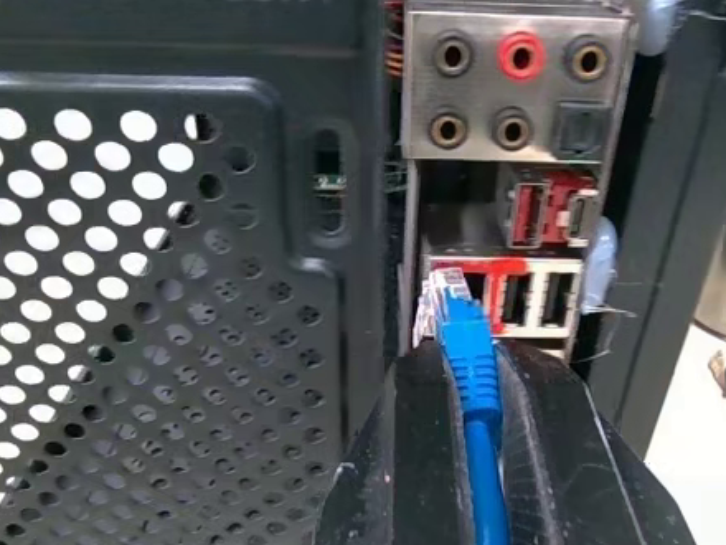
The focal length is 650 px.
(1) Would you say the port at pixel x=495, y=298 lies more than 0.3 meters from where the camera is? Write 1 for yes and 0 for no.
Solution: 0
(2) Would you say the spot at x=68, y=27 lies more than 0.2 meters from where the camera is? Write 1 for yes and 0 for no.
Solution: 0
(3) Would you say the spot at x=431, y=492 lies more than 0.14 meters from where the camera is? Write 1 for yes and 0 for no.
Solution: 0
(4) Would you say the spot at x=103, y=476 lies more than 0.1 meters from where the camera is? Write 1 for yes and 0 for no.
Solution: 1
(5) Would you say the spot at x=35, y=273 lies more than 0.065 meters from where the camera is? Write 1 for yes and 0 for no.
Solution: 1
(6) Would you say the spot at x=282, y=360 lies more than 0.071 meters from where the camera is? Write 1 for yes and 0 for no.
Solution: 1
